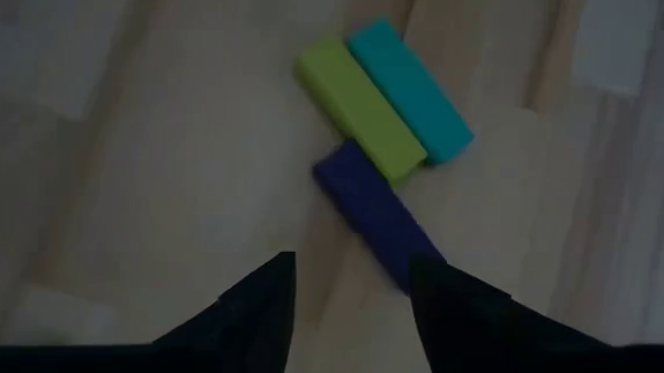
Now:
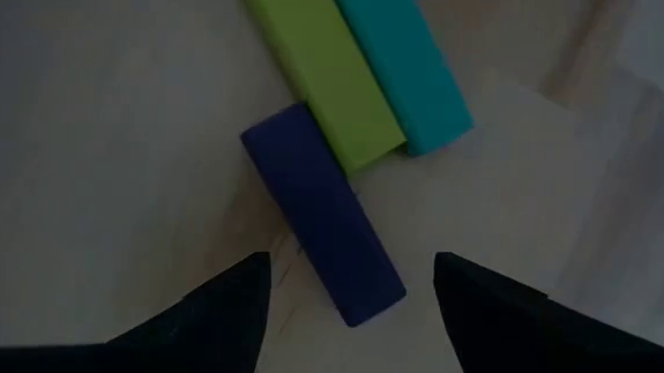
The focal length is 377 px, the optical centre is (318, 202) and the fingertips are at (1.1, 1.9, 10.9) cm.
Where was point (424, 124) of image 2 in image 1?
[437, 140]
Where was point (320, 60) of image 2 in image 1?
[358, 108]
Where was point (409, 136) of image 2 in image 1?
[429, 151]
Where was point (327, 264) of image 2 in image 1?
[387, 251]
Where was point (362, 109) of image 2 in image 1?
[392, 136]
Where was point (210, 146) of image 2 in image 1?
[288, 178]
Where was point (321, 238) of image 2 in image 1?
[380, 232]
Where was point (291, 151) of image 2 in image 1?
[349, 173]
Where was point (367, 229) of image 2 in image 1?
[412, 220]
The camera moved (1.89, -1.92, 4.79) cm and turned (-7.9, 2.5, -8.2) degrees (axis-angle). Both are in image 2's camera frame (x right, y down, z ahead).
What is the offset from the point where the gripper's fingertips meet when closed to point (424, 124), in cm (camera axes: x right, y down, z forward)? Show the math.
Same point in image 1: (437, 140)
Lens distortion: small
Corrected for the turn = (437, 140) rotated by (7.9, -2.5, 8.2) degrees = (434, 103)
Parallax in y = 103 - 124 = -21 px
Pixels from centre = 103 - 202 = -99 px
Depth = (focal length × move down - pixels from centre × move ahead) / parallax = (377 × (-1.92) - (-99) × 4.79) / (-21) = (-723.84 - (-474.21)) / (-21) = -249.63 / (-21) = 11.9 cm
Right of the camera = (x - centre x) × depth / focal length = (424 - 318) × 11.9 / 377 = 3.3 cm
Down from the camera = (y - centre y) × depth / focal length = (124 - 202) × 11.9 / 377 = -2.5 cm
Offset = (right, down, depth) - fingertips = (3.3, -2.5, 11.9) - (1.1, 1.9, 10.9) = (2.2, -4.4, 1.0) cm
Between the fingers? no
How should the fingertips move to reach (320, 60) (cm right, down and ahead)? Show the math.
Same point in image 1: (358, 108)
Lens distortion: small
Corrected for the turn = (358, 108) rotated by (7.9, -2.5, 8.2) degrees = (360, 57)
Parallax in x = 360 - 320 = 40 px
Pixels from centre = 360 - 318 = 42 px
Depth = (focal length × move right - pixels from centre × move ahead) / parallax = (377 × 1.89 - 42 × 4.79) / 40 = (712.53 - 201.18) / 40 = 511.35 / 40 = 12.8 cm
Right of the camera = (x - centre x) × depth / focal length = (320 - 318) × 12.8 / 377 = 0.1 cm
Down from the camera = (y - centre y) × depth / focal length = (60 - 202) × 12.8 / 377 = -4.8 cm
Offset = (right, down, depth) - fingertips = (0.1, -4.8, 12.8) - (1.1, 1.9, 10.9) = (-1.0, -6.7, 1.9) cm
Between the fingers? no
